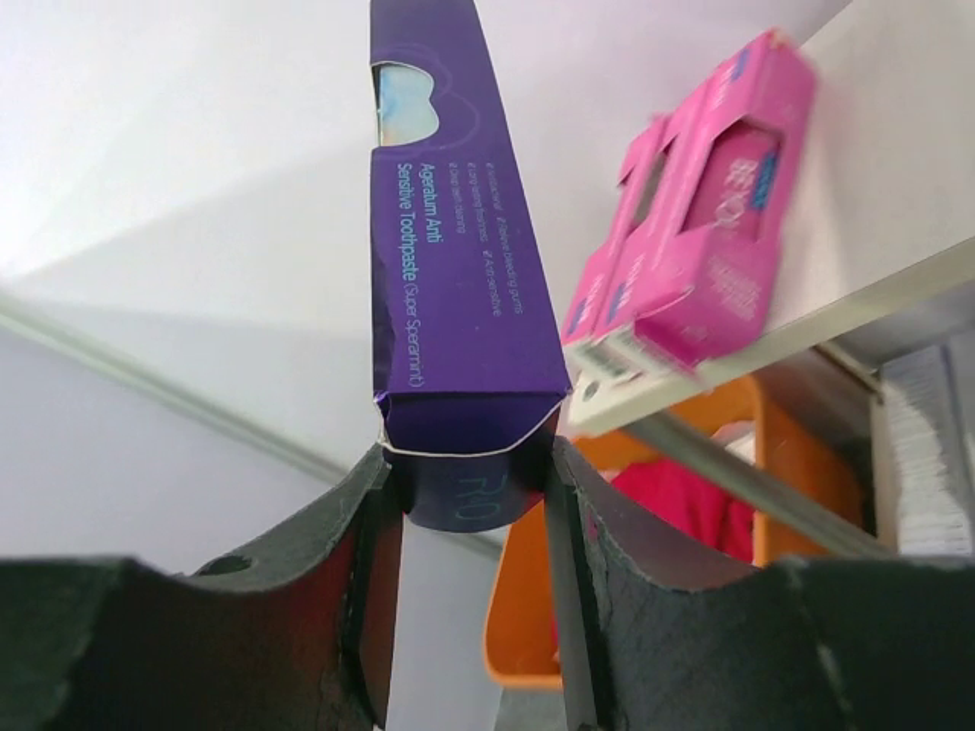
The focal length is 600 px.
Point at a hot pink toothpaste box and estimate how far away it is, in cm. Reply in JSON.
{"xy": [692, 285], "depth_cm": 22.1}
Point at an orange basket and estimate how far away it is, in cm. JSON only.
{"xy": [520, 643], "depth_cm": 67.3}
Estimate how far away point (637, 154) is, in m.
0.35
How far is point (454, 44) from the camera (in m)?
0.19
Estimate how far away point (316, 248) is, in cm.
58.0
